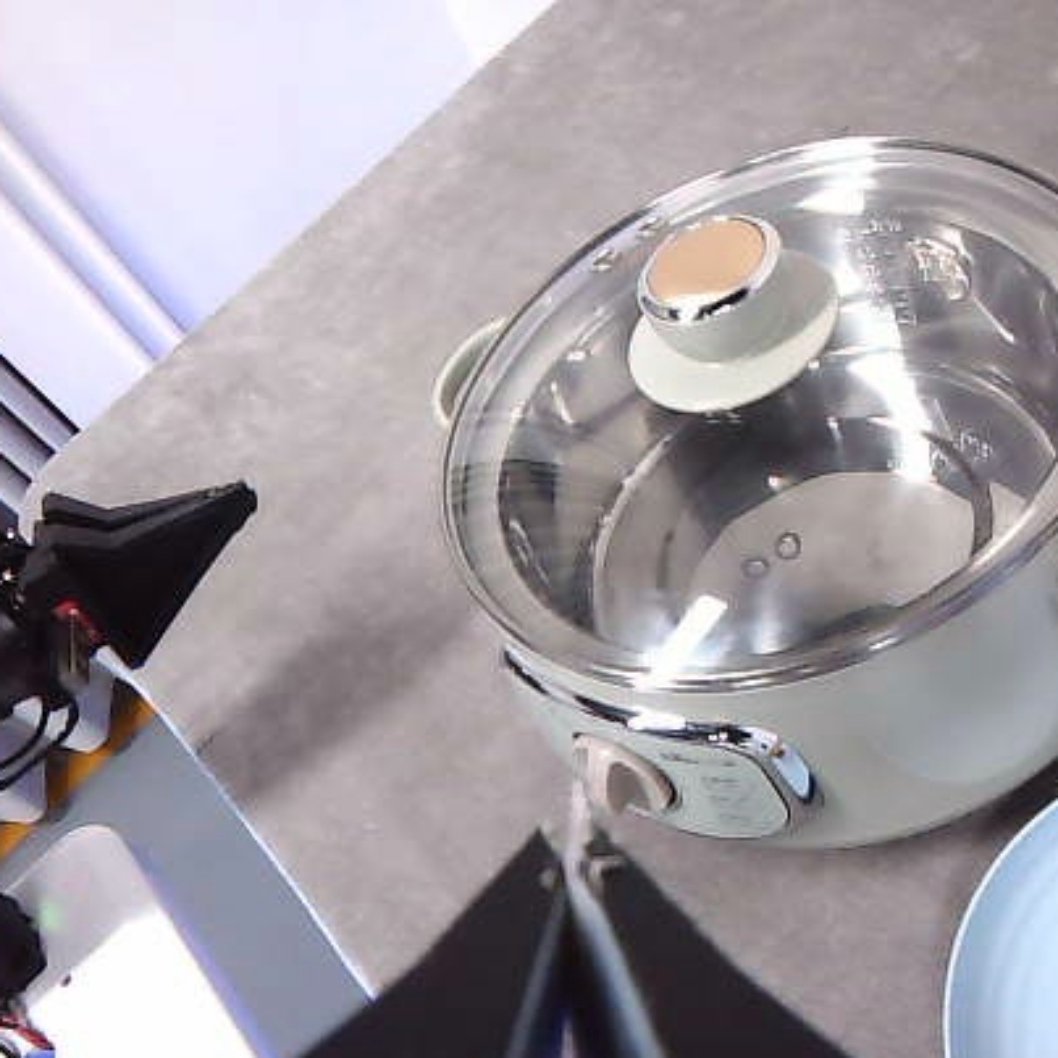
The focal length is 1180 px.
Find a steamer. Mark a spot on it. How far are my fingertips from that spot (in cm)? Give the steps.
Where the fingertips would meet: pixel (571, 854), depth: about 13.4 cm
Steamer: pixel (972, 683), depth: about 35.6 cm
Ahead = object depth - fingertip depth = 35.6 - 13.4 = 22.2 cm
Right of the fingertips: about 12.0 cm
Down from the fingertips: about -0.9 cm
Distance = sqrt(ahead^2 + right^2 + down^2) = sqrt(22.2^2 + 12.0^2 + (-0.9)^2) = 25.3 cm
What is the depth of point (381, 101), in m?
1.47
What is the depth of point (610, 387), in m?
0.46
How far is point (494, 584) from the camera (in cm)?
40.6
